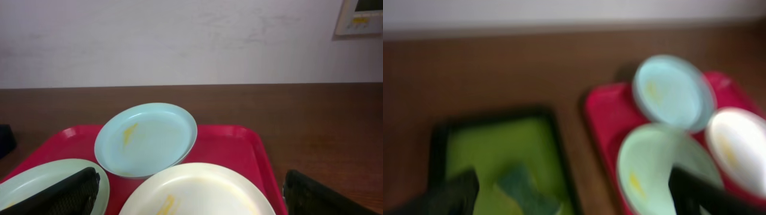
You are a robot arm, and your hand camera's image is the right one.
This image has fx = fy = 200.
Is the dark green tray at (503, 149) less than 0.17 meters from the gripper's fingertips? No
